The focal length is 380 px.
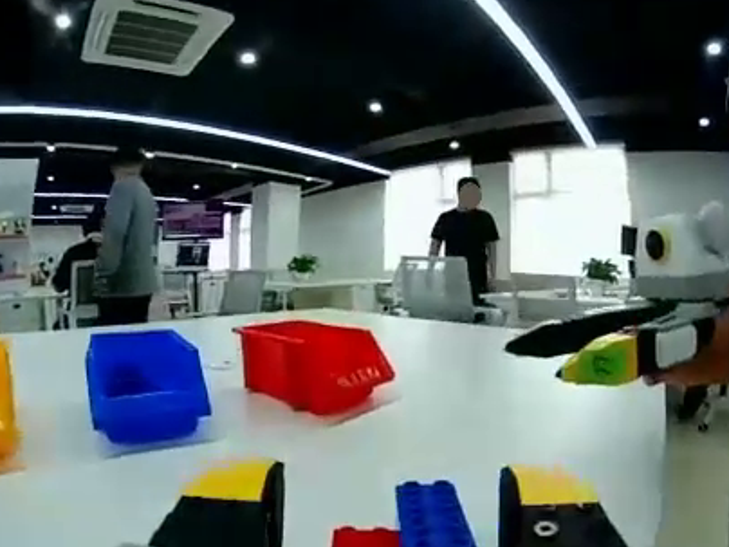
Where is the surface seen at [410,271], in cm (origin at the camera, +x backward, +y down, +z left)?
(-241.7, -1.1, -29.2)

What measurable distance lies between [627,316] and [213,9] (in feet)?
8.208

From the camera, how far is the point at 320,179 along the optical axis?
5736 mm

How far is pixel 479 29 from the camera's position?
2.532 meters

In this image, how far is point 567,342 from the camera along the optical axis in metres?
0.250

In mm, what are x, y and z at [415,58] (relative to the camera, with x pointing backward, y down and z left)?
(-3068, -1966, -449)

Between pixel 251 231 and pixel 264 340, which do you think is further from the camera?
pixel 251 231

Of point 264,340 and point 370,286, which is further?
point 370,286

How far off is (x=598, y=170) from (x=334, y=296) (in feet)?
12.144

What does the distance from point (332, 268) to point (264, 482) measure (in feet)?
19.444

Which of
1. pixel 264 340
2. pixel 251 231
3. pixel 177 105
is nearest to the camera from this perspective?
pixel 264 340

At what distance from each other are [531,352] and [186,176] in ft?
19.807

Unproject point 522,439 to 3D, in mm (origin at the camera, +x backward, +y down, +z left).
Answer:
(-306, 152, -145)

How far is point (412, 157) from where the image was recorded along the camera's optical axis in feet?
18.260

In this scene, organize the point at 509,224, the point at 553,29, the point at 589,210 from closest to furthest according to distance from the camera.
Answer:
the point at 553,29, the point at 589,210, the point at 509,224

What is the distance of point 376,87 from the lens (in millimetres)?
3658

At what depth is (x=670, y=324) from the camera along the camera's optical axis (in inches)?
6.94

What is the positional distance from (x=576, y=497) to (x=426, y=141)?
5101 millimetres

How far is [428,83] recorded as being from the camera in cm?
356.3

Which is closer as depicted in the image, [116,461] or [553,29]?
[116,461]

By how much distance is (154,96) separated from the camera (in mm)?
3227

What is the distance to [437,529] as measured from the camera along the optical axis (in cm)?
13.6

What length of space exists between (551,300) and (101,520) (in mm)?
2183
